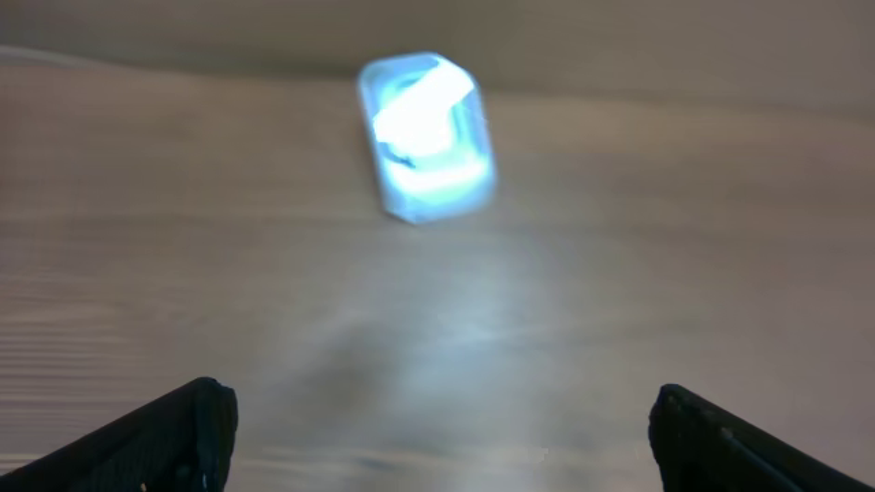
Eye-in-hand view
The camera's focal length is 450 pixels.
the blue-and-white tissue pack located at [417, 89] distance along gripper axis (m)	0.339
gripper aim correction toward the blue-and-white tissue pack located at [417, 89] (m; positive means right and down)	-0.019, -0.025
